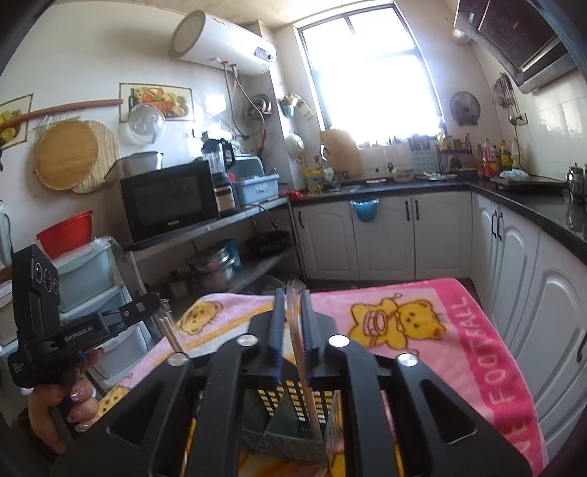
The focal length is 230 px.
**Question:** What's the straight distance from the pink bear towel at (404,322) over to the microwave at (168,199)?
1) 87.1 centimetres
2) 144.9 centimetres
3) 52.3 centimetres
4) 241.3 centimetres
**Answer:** 1

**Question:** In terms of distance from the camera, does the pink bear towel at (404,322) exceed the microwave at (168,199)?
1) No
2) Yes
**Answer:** 1

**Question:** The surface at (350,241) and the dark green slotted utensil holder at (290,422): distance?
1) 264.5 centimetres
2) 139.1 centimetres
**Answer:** 2

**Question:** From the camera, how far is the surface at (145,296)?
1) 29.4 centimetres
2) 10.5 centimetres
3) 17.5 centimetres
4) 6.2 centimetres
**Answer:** 3

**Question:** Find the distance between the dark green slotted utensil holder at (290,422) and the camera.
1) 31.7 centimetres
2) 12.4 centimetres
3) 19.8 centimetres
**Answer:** 3

